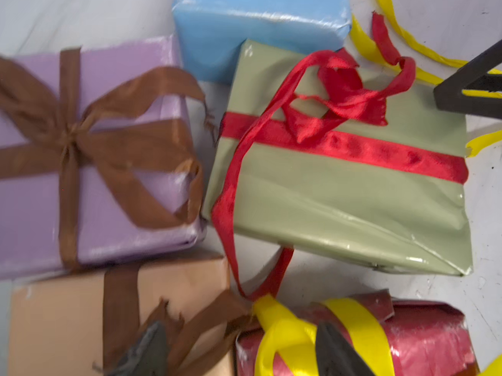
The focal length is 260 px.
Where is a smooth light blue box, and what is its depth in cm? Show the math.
Position in the image: (280, 5)
Edge pixels: (175, 23), (350, 23)
Apparent size = 350 - 175 = 175 px
Actual size ≈ 12.8 cm
Distance = focal length * actual size / apparent size = 260 * 12.8 / 175 = 19.0 cm
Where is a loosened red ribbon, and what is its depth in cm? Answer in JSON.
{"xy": [303, 133], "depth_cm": 17.3}
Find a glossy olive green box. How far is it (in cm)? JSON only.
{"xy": [360, 213], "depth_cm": 16.6}
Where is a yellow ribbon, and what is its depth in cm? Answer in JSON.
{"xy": [362, 41], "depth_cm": 26.8}
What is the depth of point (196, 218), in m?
0.15
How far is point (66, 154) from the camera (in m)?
0.15
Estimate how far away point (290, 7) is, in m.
0.19
